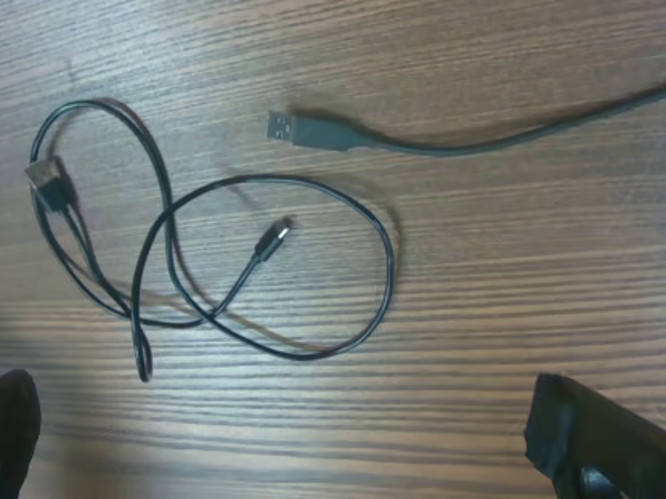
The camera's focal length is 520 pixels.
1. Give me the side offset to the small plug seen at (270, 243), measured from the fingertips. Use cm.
left by 1.2 centimetres
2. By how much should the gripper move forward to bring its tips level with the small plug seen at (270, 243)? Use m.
0.160 metres
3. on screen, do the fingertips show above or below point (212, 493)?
above
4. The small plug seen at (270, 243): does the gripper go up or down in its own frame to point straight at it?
down
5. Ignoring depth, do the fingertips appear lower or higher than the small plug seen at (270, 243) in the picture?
lower
